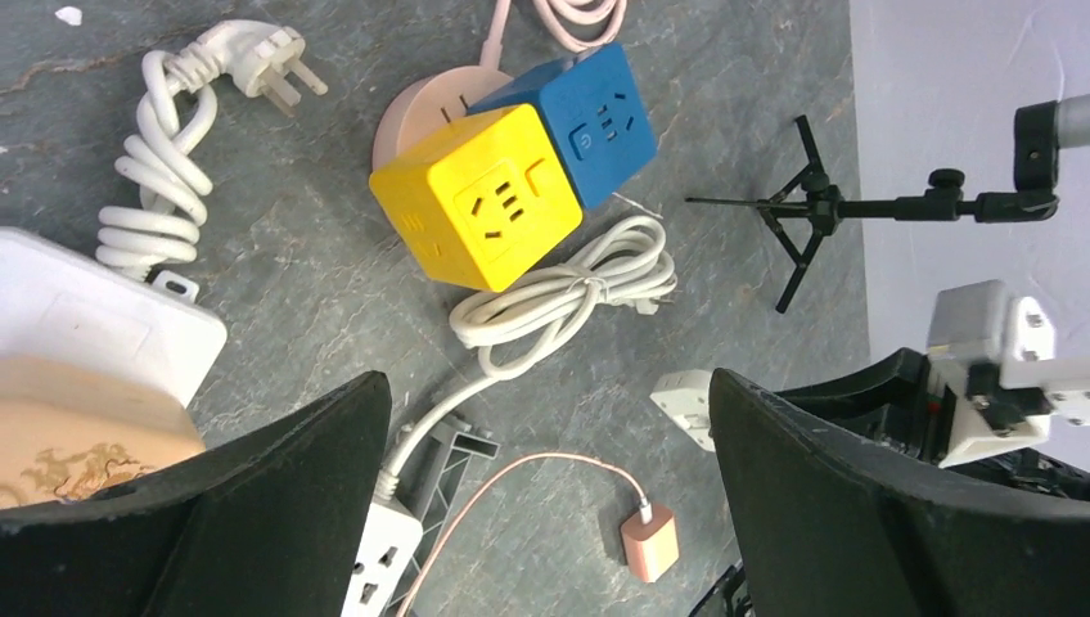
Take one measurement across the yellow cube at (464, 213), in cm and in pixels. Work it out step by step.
True span ≈ 7.7 cm
Endpoints: (411, 248), (556, 155)
Apparent span = √((556 - 411)² + (248 - 155)²) = 172 px
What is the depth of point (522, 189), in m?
0.231
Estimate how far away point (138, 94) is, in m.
0.215
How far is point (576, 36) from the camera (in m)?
0.347
